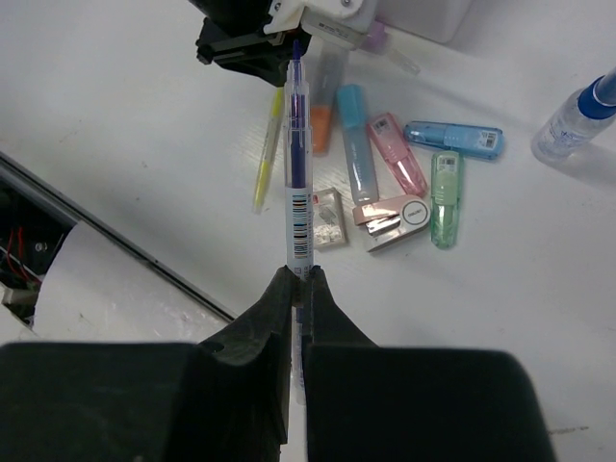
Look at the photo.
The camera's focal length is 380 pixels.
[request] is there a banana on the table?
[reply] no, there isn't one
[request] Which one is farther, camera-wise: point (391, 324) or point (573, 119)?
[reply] point (391, 324)
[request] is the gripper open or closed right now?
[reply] it's closed, with its fingers pinched together on something.
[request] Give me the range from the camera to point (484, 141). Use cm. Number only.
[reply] 32.4
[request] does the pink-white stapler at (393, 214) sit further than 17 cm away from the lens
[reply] yes
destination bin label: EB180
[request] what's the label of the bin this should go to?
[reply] EB180
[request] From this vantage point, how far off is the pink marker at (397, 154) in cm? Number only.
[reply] 34.6
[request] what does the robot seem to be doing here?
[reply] it seems to be picking up or moving a pen over a white table with stationery on it.
